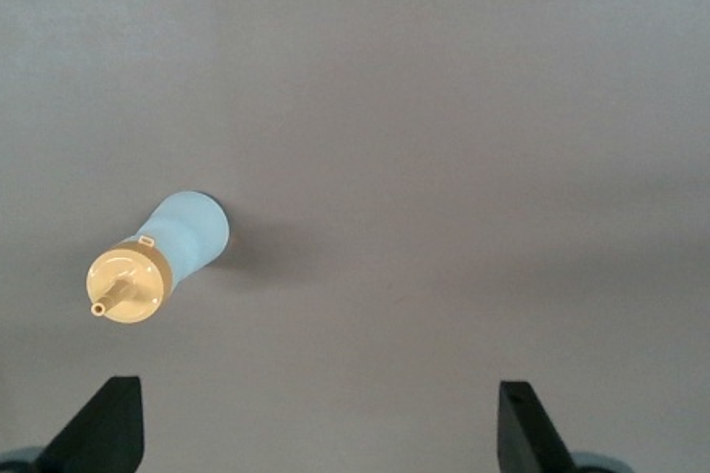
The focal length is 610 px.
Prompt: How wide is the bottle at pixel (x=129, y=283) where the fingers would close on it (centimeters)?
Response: Looks like 4.4 centimeters.

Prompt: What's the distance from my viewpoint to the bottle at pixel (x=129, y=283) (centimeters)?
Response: Looks like 40.5 centimeters.

